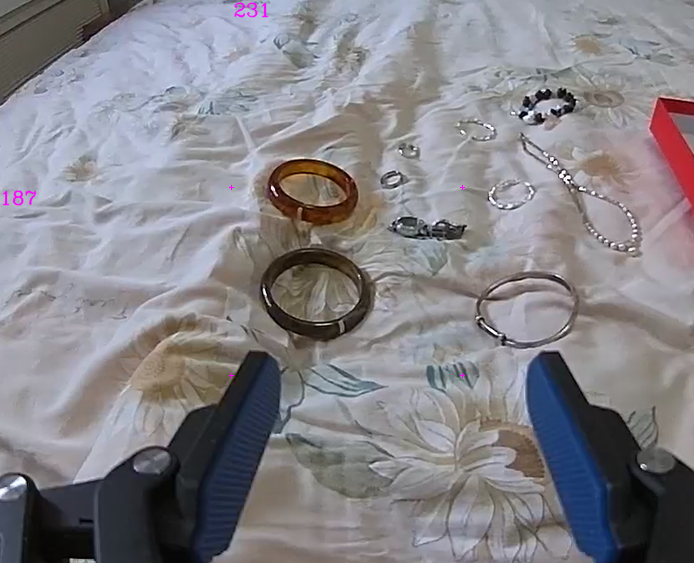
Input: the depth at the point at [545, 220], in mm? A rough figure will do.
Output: Roughly 379mm.
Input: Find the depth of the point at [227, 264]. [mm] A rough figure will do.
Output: Roughly 358mm.
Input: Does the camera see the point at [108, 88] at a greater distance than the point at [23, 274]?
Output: Yes.
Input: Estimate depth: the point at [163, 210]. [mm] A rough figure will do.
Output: Close to 424mm.
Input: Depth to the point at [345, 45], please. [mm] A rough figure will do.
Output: It's 713mm away.
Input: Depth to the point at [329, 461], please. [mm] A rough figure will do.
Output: About 253mm from the camera.
